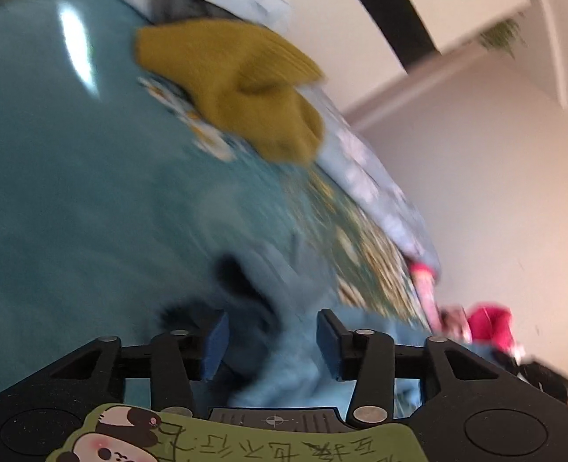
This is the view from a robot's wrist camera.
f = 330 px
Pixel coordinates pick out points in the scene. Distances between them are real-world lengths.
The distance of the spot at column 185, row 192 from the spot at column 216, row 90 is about 0.198 meters.
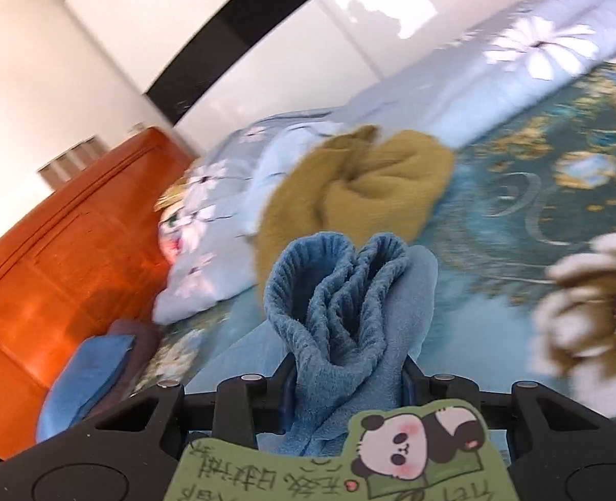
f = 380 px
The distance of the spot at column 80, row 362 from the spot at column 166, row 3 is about 1.770 meters.
